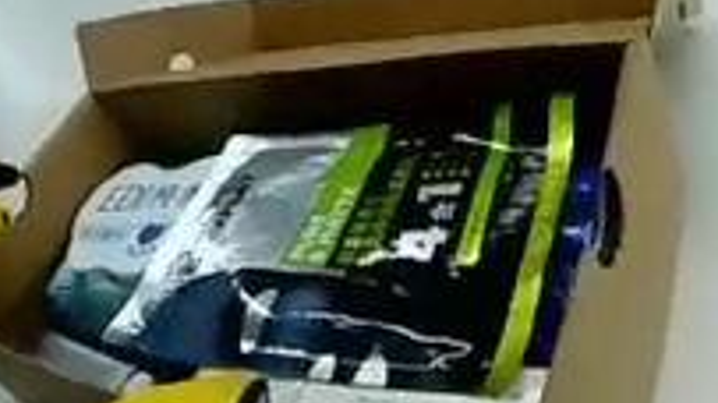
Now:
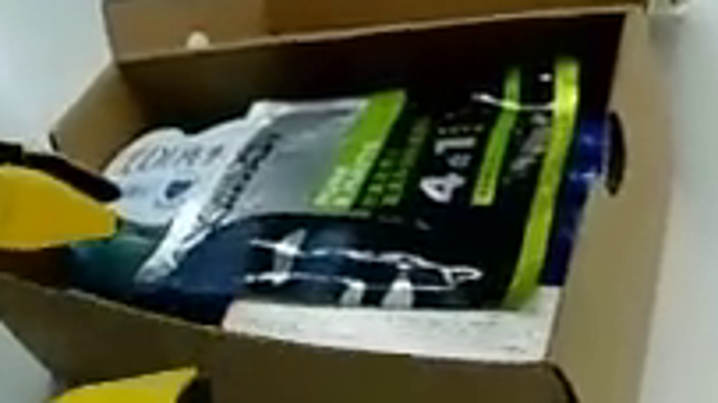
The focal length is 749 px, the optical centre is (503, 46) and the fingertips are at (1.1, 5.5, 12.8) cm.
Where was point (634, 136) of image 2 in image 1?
[634, 191]
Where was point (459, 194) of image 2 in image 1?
[441, 252]
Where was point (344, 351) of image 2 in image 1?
out of view
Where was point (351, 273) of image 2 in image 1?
[321, 345]
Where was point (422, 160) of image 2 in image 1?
[403, 210]
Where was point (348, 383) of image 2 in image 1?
out of view
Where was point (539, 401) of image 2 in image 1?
out of view
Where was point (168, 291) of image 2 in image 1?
[137, 354]
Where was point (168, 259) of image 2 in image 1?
[136, 317]
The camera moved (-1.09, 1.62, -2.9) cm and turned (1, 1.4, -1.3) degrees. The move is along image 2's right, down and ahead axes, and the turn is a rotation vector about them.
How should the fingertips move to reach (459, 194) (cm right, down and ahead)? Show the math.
Match in image 1: (441, 252)
Lens distortion: small
With the camera's turn undone = (441, 252) rotated by (-1, -1.4, 1.3) degrees = (417, 265)
Disparity in y = 265 - 194 = 71 px
Pixels from centre = 265 - 46 = 219 px
Depth = (focal length * move down - pixels from centre * move ahead) / disparity = (749 * 1.62 - 219 * (-2.9)) / 71 = (1213.38 - (-635.1)) / 71 = 1848.48 / 71 = 26.0 cm
Right of the camera = (x - centre x) * depth / focal length = (459 - 503) * 26.0 / 749 = -1.5 cm
Down from the camera = (y - centre y) * depth / focal length = (194 - 46) * 26.0 / 749 = 5.1 cm
Offset = (right, down, depth) - fingertips = (-1.5, 5.1, 26.0) - (1.1, 5.5, 12.8) = (-2.6, -0.4, 13.2) cm
Is that point where the fingertips would close? no
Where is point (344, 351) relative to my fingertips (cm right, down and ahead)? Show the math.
Match in image 1: out of view, so can't triangulate
Depth by eye: about 18.3 cm
Right of the camera: about -4.2 cm
Down from the camera: about 8.1 cm
Offset = (right, down, depth) - fingertips = (-4.2, 8.1, 18.3) - (1.1, 5.5, 12.8) = (-5.3, 2.6, 5.5) cm
Is that point where the fingertips would close? no
